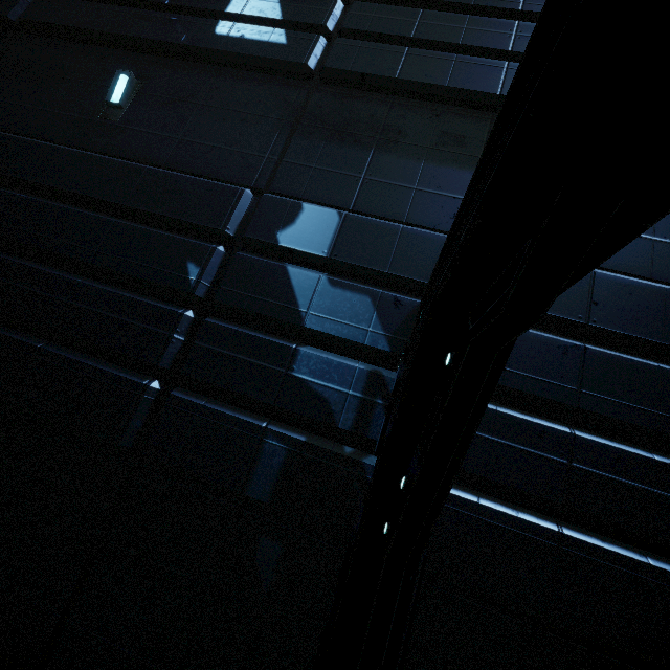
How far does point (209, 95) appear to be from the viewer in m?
5.50

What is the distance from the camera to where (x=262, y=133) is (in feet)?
16.9

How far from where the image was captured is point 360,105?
205 inches

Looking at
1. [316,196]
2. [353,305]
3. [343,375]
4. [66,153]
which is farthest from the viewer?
[66,153]

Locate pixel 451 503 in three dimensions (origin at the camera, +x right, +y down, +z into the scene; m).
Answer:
(1.13, 1.62, 3.23)

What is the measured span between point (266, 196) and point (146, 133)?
2.61m

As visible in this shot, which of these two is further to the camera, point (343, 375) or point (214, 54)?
point (214, 54)

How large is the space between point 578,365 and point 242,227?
4.39 m

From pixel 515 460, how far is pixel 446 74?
5.37m

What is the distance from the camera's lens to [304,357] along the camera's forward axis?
149 inches

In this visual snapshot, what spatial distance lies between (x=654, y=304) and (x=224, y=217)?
5.20m

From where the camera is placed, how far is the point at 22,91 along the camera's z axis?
5.87 metres

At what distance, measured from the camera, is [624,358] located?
3.53 metres

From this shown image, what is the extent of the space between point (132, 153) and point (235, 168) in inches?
67.9

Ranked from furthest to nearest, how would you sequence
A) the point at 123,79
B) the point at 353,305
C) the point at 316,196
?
1. the point at 123,79
2. the point at 316,196
3. the point at 353,305

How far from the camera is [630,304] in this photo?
12.2 ft

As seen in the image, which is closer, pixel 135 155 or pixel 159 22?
pixel 135 155

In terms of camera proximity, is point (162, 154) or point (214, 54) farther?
point (214, 54)

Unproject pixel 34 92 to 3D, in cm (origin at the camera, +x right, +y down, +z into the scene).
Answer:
(-525, -422, 584)

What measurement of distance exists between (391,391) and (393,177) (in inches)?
120

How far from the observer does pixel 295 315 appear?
3953 mm

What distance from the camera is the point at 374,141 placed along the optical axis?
4957 millimetres

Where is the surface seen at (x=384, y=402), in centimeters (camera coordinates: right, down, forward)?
(53, 72, 357)
